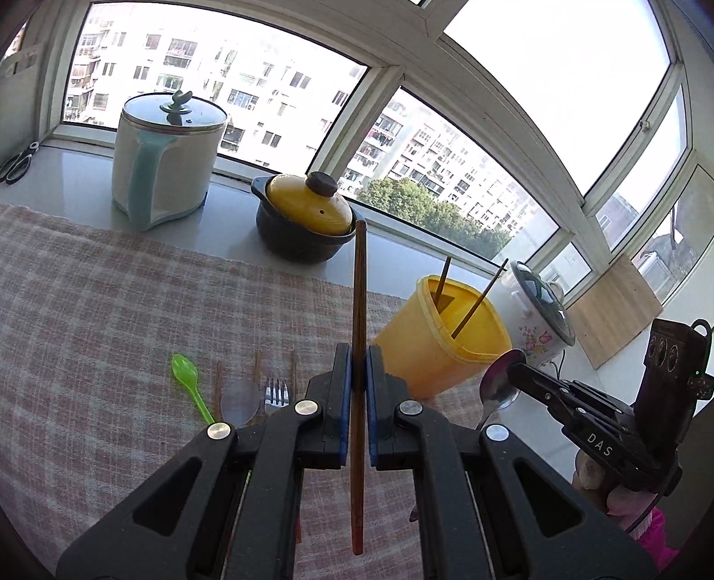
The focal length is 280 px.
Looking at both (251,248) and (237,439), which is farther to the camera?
(251,248)

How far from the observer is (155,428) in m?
0.182

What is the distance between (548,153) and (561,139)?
0.273 feet

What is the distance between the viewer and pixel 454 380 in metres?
0.315

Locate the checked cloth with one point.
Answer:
(105, 290)

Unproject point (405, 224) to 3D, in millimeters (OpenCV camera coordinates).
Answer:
(129, -172, 721)

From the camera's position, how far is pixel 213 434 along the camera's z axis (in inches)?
2.54

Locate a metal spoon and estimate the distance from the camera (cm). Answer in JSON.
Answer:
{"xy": [494, 386], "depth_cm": 19.0}

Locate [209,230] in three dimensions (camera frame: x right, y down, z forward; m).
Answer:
(-0.224, -0.089, 0.377)

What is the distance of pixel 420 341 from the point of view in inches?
11.23

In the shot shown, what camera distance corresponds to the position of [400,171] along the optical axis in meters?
0.607

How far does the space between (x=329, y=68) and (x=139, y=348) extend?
0.527 metres

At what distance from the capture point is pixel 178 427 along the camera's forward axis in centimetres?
19.6

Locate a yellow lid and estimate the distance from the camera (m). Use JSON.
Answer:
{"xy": [305, 213], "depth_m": 0.377}

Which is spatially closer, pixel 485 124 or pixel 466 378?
pixel 466 378

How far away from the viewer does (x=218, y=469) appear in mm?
52

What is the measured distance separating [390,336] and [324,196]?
22.5 cm

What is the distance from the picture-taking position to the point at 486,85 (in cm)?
43.4

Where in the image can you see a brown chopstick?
(360, 277)

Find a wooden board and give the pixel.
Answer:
(615, 308)

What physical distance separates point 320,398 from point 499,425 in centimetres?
5.7

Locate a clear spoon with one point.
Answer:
(240,399)

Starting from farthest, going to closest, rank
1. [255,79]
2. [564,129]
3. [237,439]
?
[564,129]
[255,79]
[237,439]
